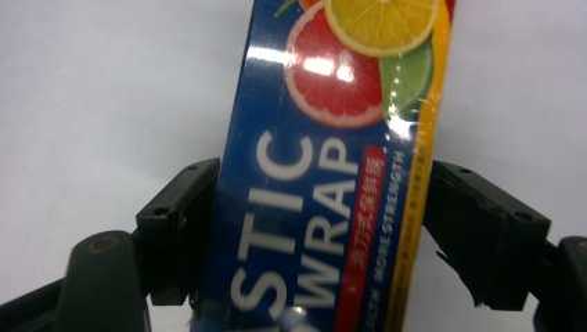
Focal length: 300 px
camera to the spot at pixel column 356, row 43 distance pls
approx. 0.078 m
So how far is the spot at pixel column 330, row 39 from the spot at pixel column 352, row 101?
approx. 0.018 m
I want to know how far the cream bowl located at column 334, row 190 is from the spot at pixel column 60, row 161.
not in view
